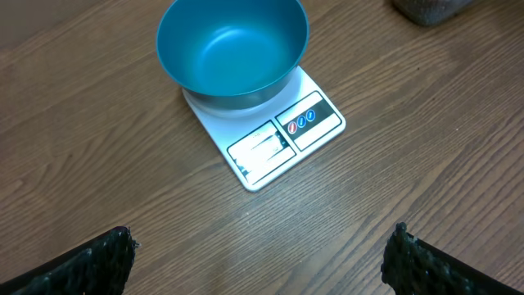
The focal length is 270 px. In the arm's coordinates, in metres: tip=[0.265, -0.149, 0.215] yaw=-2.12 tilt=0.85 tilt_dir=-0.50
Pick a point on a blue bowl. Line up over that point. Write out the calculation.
Blue bowl: pixel (232, 42)
Going straight down, the gripper lands at: (273, 253)
Offset right in the image ≈ -0.051 m
Offset up in the image ≈ 0.264 m
Image right, in the arm's axes = (cos(yaw), sin(yaw)) = (cos(-2.12), sin(-2.12)) = (-0.522, -0.853)
Image up, in the arm's axes = (-sin(yaw), cos(yaw)) = (0.853, -0.522)
Move = offset right × image right + offset up × image up = -0.051 × (-0.522, -0.853) + 0.264 × (0.853, -0.522) = (0.252, -0.094) m
Target = tip + move = (0.265, -0.149) + (0.252, -0.094) = (0.517, -0.243) m
Length of the move = √(0.252² + (-0.094)²) = 0.269 m
Lined up already (within 0.02 m)? 0.269 ≥ 0.02, so no
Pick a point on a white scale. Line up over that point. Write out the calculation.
White scale: pixel (266, 135)
Going straight down, the gripper lands at: (273, 253)
Offset right in the image ≈ -0.006 m
Offset up in the image ≈ 0.136 m
Image right, in the arm's axes = (cos(yaw), sin(yaw)) = (cos(-2.12), sin(-2.12)) = (-0.522, -0.853)
Image up, in the arm's axes = (-sin(yaw), cos(yaw)) = (0.853, -0.522)
Move = offset right × image right + offset up × image up = -0.006 × (-0.522, -0.853) + 0.136 × (0.853, -0.522) = (0.119, -0.066) m
Target = tip + move = (0.265, -0.149) + (0.119, -0.066) = (0.384, -0.215) m
Length of the move = √(0.119² + (-0.066)²) = 0.136 m
Lined up already (within 0.02 m)? 0.136 ≥ 0.02, so no
